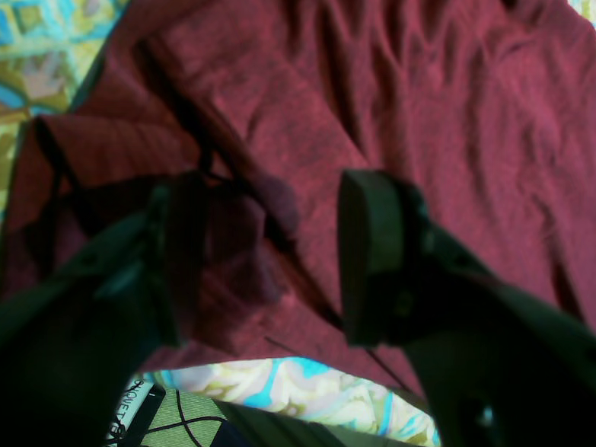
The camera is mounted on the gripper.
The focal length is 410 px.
### What's the depth to the spot at pixel x=286, y=343, in millimetres?
roughly 171 millimeters

### how far away is the spot at pixel x=110, y=170 from the camera in this shot
(Unit: millimetres)
roughly 120 millimeters

### What's the depth to the spot at pixel x=264, y=97, in millimetres?
roughly 152 millimeters

### The spot at pixel x=216, y=134 is how far from the spot at pixel x=298, y=442, in millimetres?
roughly 392 millimeters

